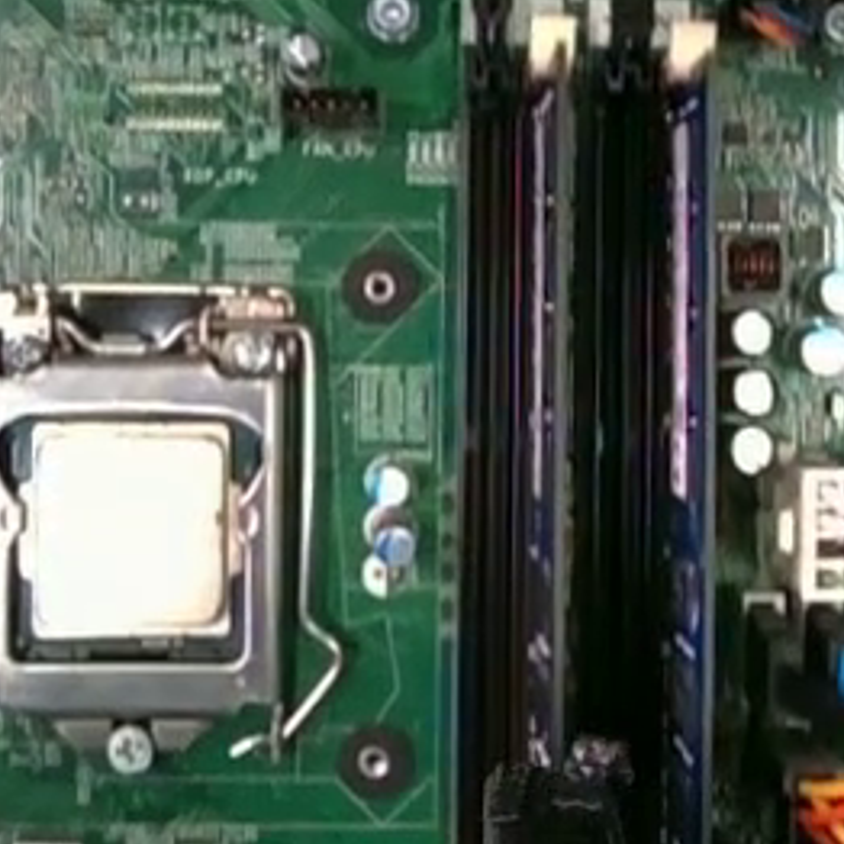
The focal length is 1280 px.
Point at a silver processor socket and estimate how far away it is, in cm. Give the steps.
Pixel: (136, 526)
Opposite edges: (149, 288), (149, 719)
Size in pixels = 719 - 288 = 431 px
True size ≈ 6.7 cm
Depth = focal length * true size / size in pixels = 1280 * 6.7 / 431 = 19.9 cm
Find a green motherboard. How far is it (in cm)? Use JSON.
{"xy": [188, 143], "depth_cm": 20.3}
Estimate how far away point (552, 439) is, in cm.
19.5
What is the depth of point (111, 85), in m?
0.203
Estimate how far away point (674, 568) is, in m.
0.186
